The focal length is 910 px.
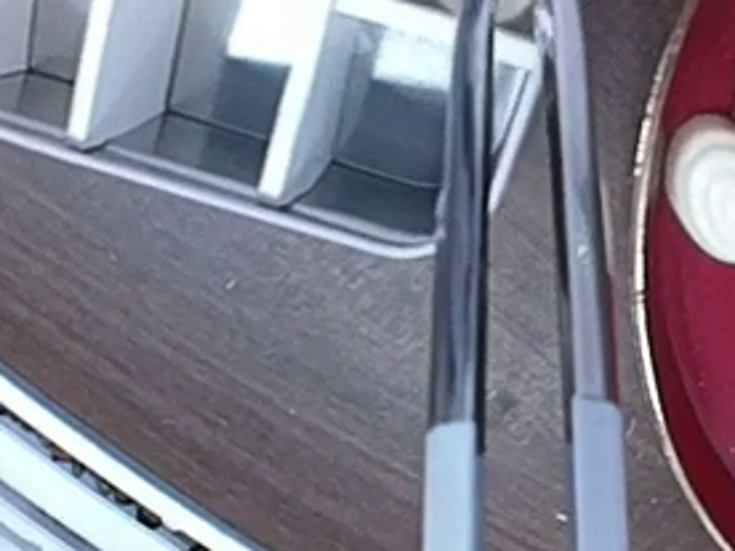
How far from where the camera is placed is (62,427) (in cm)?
28.3

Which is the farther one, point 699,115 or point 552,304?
point 552,304

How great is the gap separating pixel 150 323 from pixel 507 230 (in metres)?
0.108

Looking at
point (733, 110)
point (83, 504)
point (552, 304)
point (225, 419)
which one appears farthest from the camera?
point (83, 504)

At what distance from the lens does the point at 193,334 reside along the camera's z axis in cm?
26.2

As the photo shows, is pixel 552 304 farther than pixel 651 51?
Yes

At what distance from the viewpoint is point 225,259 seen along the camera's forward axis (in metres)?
0.251

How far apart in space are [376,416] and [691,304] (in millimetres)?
95

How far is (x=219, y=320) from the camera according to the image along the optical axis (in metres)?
0.259

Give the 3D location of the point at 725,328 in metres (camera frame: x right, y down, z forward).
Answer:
(0.096, 0.015, 0.231)

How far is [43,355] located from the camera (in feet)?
0.899

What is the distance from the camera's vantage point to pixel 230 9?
0.225m

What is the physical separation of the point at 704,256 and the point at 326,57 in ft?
0.370

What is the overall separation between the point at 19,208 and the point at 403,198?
121 millimetres

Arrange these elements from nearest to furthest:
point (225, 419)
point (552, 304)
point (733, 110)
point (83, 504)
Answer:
1. point (733, 110)
2. point (552, 304)
3. point (225, 419)
4. point (83, 504)

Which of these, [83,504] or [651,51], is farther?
[83,504]

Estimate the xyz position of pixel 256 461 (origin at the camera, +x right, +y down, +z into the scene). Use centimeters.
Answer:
(-3.5, 5.7, 27.5)

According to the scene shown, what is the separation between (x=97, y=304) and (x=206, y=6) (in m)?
0.095

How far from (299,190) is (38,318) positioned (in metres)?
0.119

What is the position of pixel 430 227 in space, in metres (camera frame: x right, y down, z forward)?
(0.014, -0.010, 0.198)

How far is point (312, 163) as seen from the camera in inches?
8.04

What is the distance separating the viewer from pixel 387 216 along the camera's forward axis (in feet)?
0.646

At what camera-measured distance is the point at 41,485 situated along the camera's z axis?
0.294 meters
